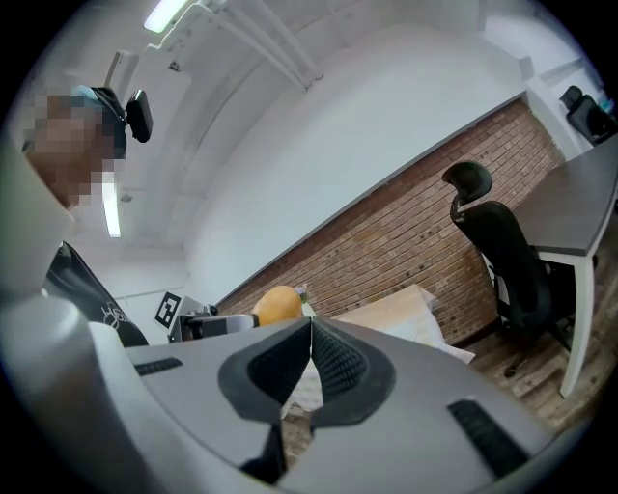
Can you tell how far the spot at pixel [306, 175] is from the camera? The depth is 116.3 centimetres.
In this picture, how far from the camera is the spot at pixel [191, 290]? The depth is 272.8 centimetres.
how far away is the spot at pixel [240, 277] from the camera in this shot 169.4 centimetres from the camera.
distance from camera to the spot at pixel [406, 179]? 90.2 centimetres from the camera.
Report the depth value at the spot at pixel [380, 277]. Roughly 103.0 centimetres.
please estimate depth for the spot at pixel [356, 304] 113.1 centimetres.
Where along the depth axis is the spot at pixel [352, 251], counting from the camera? 113.7 centimetres from the camera.
